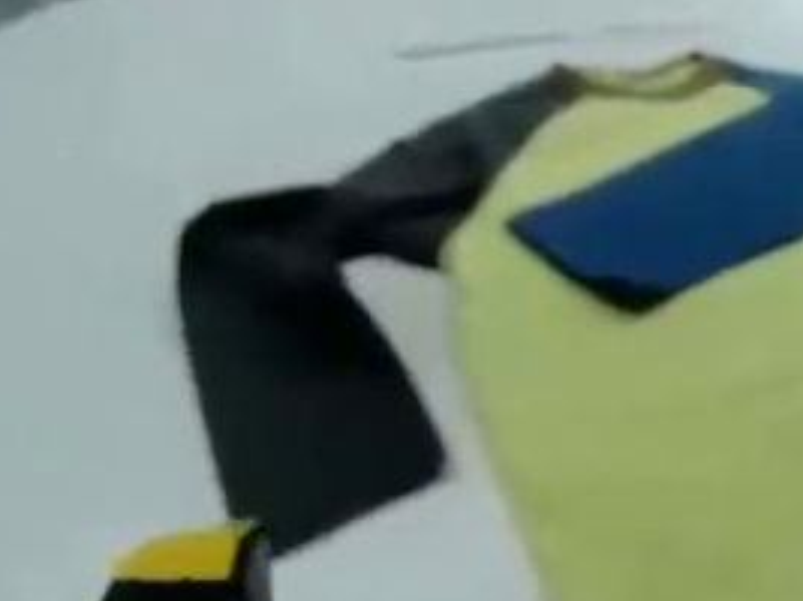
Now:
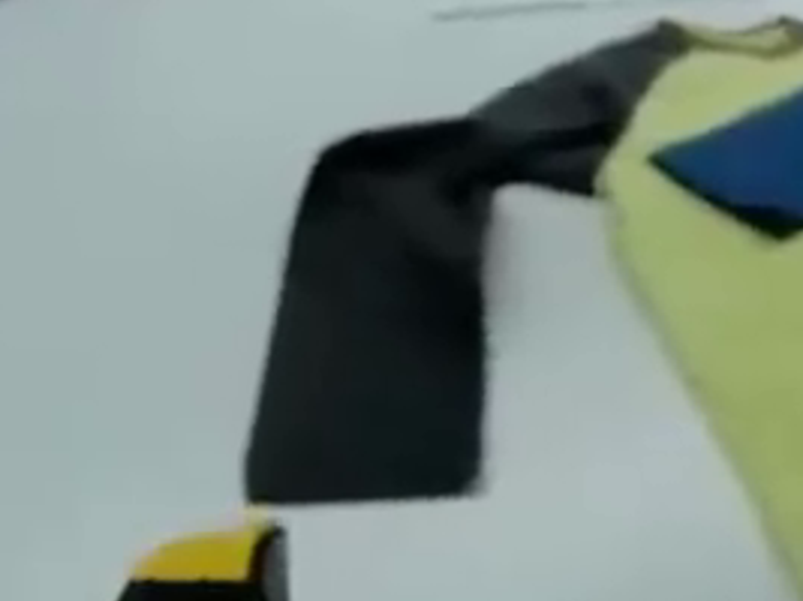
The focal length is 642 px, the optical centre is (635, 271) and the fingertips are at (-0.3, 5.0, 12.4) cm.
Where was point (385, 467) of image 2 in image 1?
[309, 509]
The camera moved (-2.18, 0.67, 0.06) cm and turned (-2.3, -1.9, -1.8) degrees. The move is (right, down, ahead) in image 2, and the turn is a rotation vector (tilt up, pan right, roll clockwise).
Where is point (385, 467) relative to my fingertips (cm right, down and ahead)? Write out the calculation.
Match in image 1: (309, 509)
Lens distortion: too large to triangulate
Estimated depth: about 20.2 cm
Right of the camera: about -8.6 cm
Down from the camera: about 6.7 cm
From the fingertips = (right, down, depth) - fingertips = (-8.6, 6.7, 20.2) - (-0.3, 5.0, 12.4) = (-8.3, 1.7, 7.8) cm
If I closed now, would that point be between the fingertips? no
